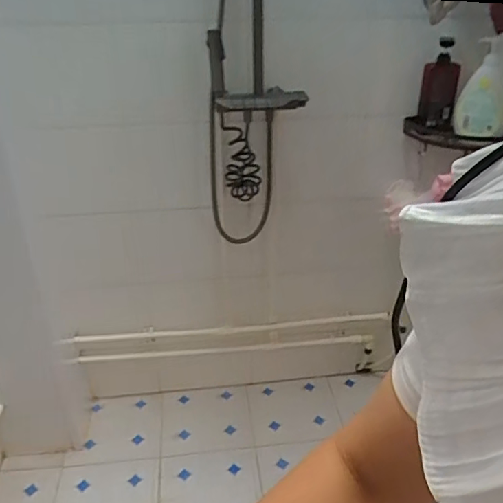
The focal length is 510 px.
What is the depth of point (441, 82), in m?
1.142
